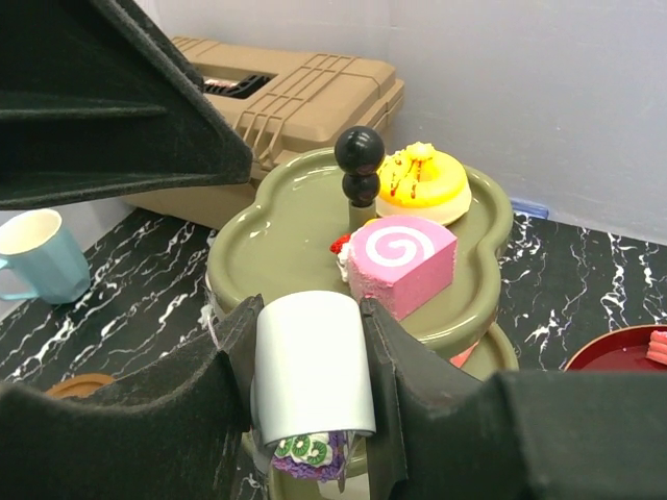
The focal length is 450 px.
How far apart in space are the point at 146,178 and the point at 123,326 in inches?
19.89

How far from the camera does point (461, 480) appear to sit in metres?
0.05

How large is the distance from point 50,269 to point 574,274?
0.67 meters

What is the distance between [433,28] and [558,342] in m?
0.44

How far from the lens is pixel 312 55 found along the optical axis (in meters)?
0.62

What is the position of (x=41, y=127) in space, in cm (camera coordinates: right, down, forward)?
(-7.6, -3.2, 11.7)

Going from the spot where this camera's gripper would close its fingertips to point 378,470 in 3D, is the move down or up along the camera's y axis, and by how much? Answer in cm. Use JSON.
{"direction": "down", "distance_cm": 2.7}

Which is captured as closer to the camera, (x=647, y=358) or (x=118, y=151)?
(x=118, y=151)

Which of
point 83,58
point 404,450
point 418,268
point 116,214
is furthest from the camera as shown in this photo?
point 116,214

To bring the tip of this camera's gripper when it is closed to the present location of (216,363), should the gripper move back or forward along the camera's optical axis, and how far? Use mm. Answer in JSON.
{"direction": "back", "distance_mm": 59}

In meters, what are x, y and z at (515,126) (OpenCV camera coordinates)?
(0.257, -0.175, 0.638)

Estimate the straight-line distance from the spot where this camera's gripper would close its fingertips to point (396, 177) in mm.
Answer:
175

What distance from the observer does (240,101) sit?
532 mm

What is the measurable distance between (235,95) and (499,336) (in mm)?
407

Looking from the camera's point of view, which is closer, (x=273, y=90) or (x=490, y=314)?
(x=490, y=314)

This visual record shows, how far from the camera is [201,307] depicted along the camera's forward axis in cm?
59.1

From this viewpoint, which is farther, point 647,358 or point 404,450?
point 647,358

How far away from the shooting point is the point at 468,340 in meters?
0.23

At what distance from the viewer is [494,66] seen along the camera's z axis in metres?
0.61

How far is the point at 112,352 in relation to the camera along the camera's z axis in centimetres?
54.9

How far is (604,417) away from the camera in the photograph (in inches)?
1.25

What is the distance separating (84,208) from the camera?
2.377 feet

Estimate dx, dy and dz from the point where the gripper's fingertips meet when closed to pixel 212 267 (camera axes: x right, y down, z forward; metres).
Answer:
(-0.067, -0.008, 0.130)

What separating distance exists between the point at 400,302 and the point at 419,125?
0.52 meters

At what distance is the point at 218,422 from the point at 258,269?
0.21 meters

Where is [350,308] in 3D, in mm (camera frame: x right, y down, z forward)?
(5, 16, 124)

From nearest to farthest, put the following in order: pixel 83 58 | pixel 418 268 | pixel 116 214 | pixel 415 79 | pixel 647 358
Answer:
pixel 83 58, pixel 418 268, pixel 647 358, pixel 415 79, pixel 116 214
